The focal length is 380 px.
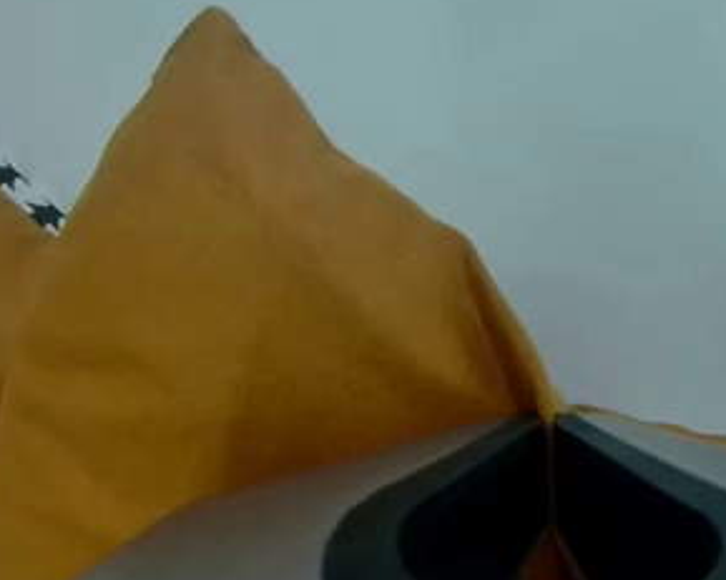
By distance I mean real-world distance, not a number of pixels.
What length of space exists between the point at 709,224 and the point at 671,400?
0.555ft

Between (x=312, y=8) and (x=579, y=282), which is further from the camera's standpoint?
(x=579, y=282)

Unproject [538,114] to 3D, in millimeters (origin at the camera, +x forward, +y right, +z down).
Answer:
(177, 90, -97)

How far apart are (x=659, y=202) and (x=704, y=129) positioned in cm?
5.9

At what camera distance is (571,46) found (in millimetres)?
155

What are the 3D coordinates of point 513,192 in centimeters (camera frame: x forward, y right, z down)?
(20.1, 8.3, -5.6)

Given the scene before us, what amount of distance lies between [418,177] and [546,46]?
103mm

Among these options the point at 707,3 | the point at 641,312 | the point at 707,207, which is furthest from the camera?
the point at 641,312

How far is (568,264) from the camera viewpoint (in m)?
0.213

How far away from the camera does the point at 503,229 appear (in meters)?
0.212

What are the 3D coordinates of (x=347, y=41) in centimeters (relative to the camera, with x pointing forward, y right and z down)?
(18.4, -1.7, -12.8)

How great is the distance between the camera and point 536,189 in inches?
7.75

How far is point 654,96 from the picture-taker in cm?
15.4

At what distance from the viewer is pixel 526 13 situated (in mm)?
154

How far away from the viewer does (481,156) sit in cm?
19.6

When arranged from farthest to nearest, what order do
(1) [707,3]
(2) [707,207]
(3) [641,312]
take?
(3) [641,312] > (2) [707,207] > (1) [707,3]

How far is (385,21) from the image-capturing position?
17.5 cm

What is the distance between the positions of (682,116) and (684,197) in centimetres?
5.5

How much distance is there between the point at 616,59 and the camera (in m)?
0.151

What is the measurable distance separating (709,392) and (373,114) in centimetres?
36.3

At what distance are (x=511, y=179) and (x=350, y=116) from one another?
0.097 m

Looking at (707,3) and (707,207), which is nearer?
(707,3)
